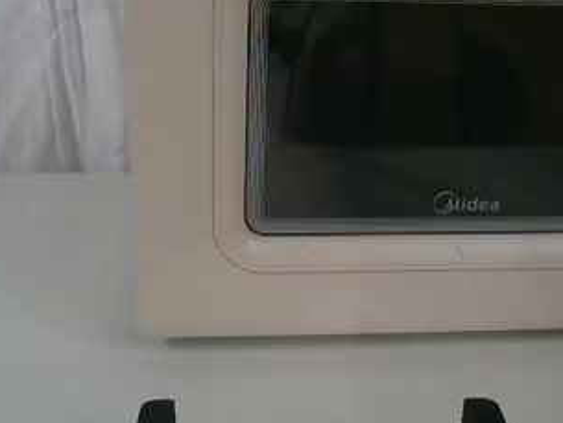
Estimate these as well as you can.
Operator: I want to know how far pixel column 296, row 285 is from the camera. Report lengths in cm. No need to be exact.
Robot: 37 centimetres
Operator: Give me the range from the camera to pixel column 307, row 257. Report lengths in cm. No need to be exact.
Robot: 37 centimetres
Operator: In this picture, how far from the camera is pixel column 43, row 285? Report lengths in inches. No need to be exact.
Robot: 18 inches
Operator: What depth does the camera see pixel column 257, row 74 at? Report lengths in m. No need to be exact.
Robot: 0.33 metres
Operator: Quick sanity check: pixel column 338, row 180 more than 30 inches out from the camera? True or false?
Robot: false
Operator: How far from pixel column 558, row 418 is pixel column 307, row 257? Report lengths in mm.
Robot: 143 millimetres
